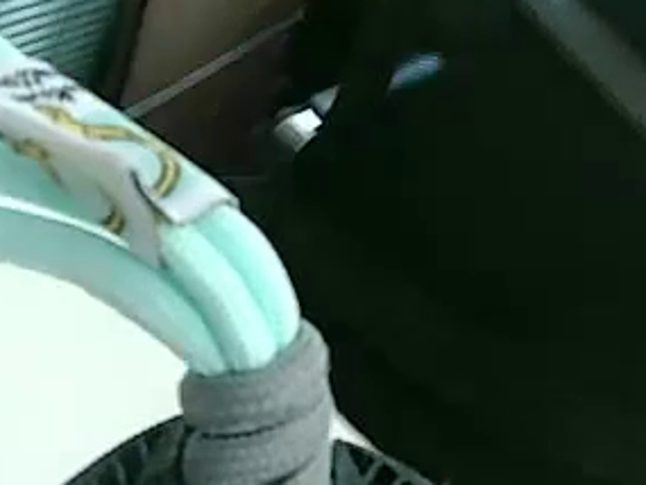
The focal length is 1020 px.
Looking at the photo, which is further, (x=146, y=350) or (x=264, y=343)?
(x=146, y=350)

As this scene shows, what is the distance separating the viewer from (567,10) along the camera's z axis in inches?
21.42

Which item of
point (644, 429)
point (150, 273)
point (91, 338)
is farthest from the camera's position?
point (644, 429)

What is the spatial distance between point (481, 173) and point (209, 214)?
1.741 feet

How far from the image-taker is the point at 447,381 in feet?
2.380

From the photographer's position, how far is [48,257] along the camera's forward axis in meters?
0.117

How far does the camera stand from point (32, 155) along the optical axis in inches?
4.45

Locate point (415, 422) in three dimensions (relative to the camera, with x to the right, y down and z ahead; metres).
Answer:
(0.067, 0.129, 0.726)

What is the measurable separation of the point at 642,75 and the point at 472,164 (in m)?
0.123

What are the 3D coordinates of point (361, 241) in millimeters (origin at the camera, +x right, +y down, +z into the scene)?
(28, -1, 738)

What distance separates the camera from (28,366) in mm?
466

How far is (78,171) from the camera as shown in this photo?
11.2 centimetres

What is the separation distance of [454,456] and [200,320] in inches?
24.98

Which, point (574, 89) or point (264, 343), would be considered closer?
point (264, 343)

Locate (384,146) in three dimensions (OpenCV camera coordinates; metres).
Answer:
(0.040, -0.063, 0.678)

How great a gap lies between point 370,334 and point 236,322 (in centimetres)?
61.6

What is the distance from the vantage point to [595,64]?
20.99 inches

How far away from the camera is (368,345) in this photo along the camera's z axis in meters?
0.727

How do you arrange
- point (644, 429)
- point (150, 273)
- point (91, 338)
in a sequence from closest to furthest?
point (150, 273), point (91, 338), point (644, 429)

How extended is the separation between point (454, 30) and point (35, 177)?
0.494m

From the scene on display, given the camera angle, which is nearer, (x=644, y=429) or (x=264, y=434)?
(x=264, y=434)

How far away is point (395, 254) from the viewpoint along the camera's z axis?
28.53 inches
